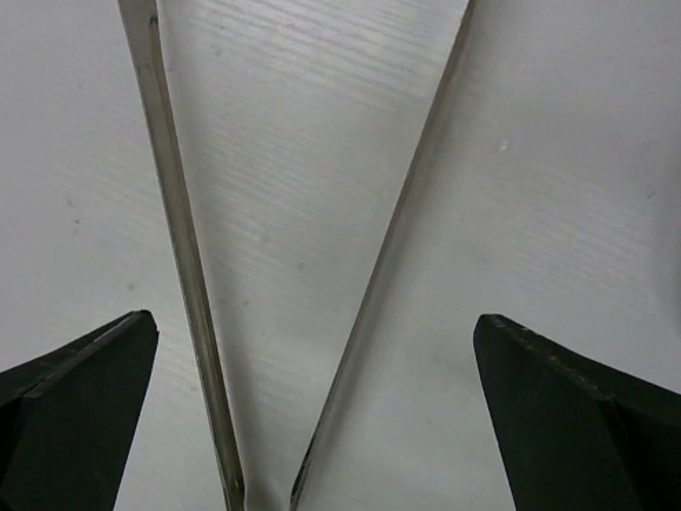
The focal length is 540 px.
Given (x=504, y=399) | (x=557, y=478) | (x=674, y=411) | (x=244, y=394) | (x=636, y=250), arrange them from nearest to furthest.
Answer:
(x=674, y=411)
(x=557, y=478)
(x=504, y=399)
(x=636, y=250)
(x=244, y=394)

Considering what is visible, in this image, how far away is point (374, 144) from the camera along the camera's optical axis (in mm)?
201

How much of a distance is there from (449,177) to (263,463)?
0.133 metres

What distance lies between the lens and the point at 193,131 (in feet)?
0.681

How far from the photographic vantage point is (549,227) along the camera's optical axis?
196mm

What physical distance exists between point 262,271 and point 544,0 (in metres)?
0.140

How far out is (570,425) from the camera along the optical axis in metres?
0.096

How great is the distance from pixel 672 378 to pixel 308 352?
13.0 cm

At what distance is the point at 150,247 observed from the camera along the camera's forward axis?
0.700 ft

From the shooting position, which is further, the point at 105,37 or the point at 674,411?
the point at 105,37

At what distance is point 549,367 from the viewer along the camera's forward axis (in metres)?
0.104

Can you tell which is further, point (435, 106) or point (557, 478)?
point (435, 106)

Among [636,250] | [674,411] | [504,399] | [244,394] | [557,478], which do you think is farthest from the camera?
[244,394]

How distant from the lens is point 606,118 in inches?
7.53

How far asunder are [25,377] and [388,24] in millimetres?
165

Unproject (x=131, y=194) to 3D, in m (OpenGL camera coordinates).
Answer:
(-0.084, 0.025, -0.212)

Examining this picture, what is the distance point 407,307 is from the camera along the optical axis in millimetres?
204

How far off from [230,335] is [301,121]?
0.288 feet

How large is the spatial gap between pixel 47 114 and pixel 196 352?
0.115 meters

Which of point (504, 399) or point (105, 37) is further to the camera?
point (105, 37)

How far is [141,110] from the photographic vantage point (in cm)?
20.9

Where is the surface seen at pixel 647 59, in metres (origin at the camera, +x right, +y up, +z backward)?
(0.104, 0.067, -0.188)

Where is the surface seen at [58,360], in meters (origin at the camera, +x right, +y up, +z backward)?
(-0.056, -0.021, -0.104)
